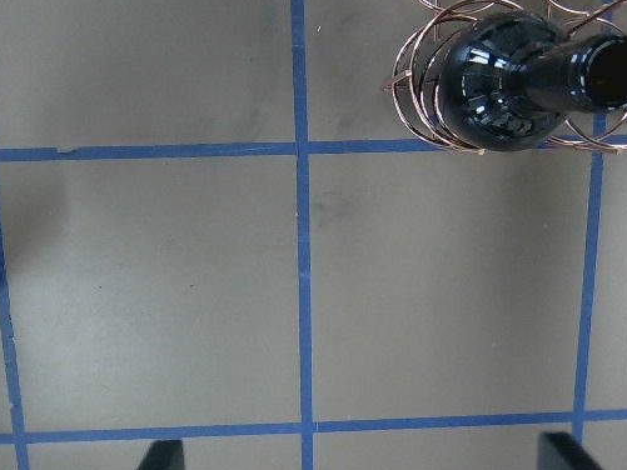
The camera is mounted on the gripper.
**What's the depth to the surface at (294, 359)?
(1) 19.2 inches (2) 79.6 inches (3) 9.4 inches (4) 39.1 inches**
1

**In this picture, how far from the camera is the surface at (61, 86)?
(1) 11.5 inches (2) 17.3 inches**
2

**For this image, is the surface at (516, 330) less than 8 inches away from the camera?
(1) No (2) Yes**
1

**For this image, determine the depth of the surface at (362, 381).
(1) 27.6 inches (2) 55.9 inches (3) 39.3 inches (4) 19.4 inches**
4

**Let me know the depth of the surface at (336, 398).
(1) 11.4 inches (2) 19.5 inches**
2

**In this picture, how far from the camera is the surface at (4, 343)?
(1) 8.8 inches (2) 18.8 inches**
2

**what depth is the surface at (220, 100) at
(1) 67.4 inches (2) 132.3 inches (3) 17.5 inches (4) 34.3 inches**
3

